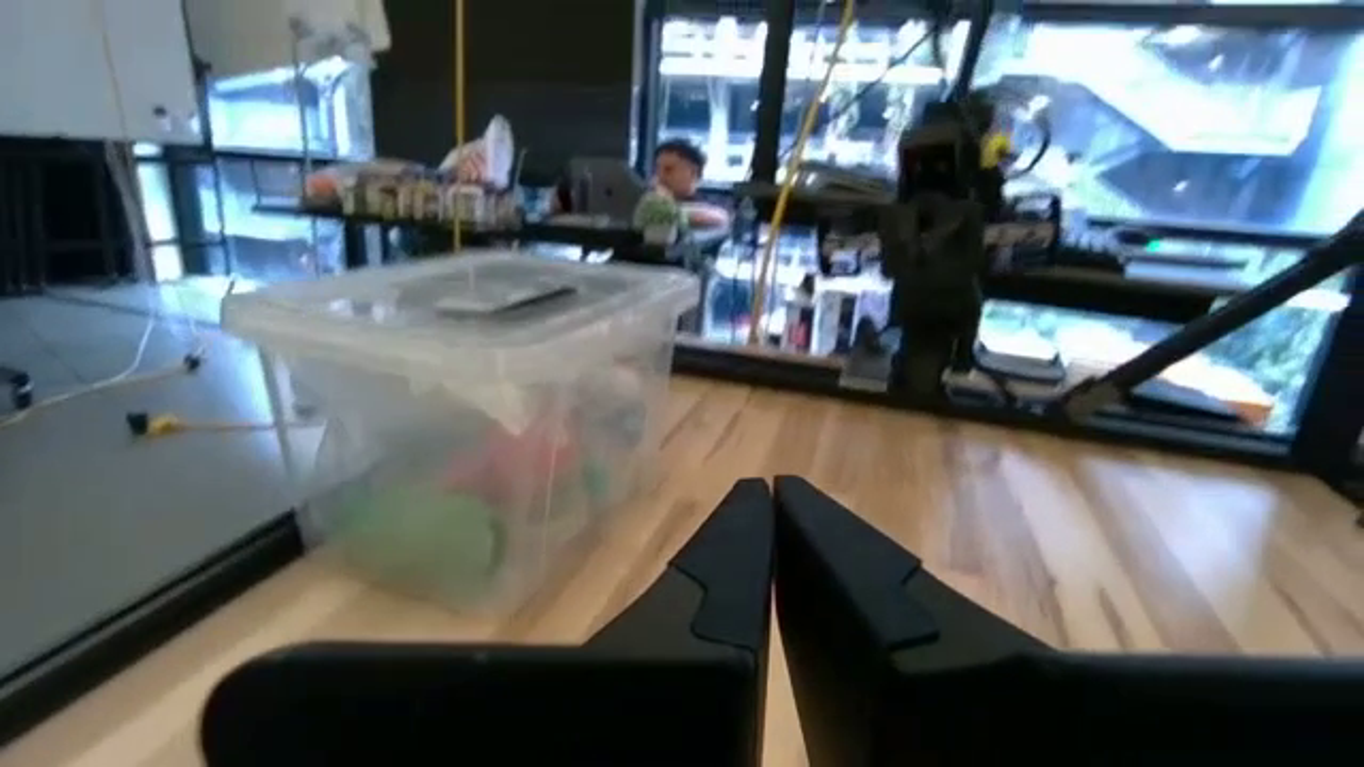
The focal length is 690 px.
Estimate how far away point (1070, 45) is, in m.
2.968
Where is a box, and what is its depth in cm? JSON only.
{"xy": [476, 363], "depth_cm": 32.2}
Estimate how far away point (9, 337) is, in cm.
309.1
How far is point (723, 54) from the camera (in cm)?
324.1
